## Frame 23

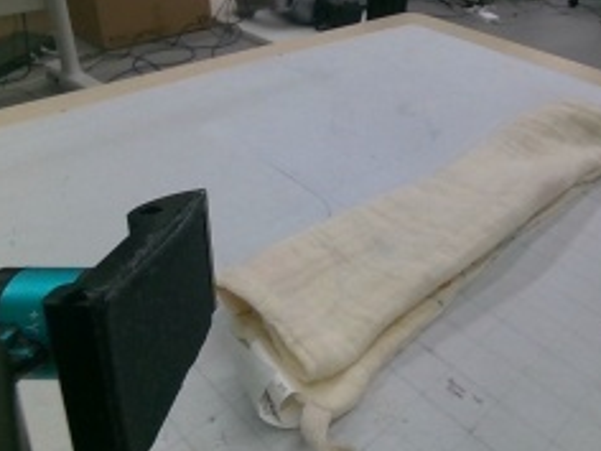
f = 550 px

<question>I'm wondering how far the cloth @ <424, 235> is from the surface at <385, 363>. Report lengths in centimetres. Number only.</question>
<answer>7</answer>
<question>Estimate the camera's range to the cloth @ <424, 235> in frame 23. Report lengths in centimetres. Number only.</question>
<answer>27</answer>
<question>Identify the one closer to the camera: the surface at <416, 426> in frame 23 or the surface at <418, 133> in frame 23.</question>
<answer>surface at <416, 426> in frame 23</answer>
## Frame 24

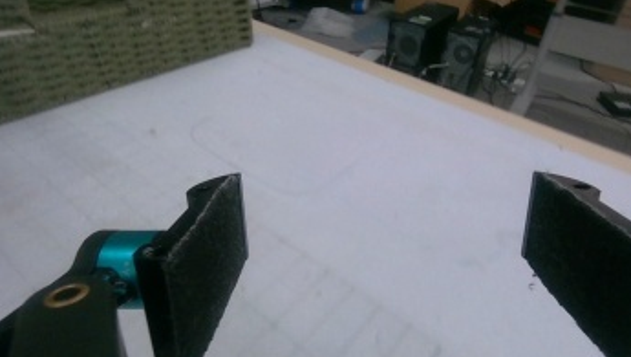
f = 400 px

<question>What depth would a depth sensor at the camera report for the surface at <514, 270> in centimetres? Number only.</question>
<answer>25</answer>
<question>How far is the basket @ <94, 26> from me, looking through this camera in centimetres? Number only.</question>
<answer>38</answer>
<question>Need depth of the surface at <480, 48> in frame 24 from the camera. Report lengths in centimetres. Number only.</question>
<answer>160</answer>
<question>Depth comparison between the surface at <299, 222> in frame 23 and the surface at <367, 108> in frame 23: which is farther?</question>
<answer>surface at <367, 108> in frame 23</answer>
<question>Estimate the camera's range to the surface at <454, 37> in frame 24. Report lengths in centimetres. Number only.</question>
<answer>161</answer>
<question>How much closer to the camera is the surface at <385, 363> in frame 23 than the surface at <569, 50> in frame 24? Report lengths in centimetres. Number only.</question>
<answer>134</answer>
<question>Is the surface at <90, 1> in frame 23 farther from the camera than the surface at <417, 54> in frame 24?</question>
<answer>Yes.</answer>
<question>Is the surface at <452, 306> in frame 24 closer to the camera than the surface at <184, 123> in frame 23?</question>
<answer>Yes.</answer>
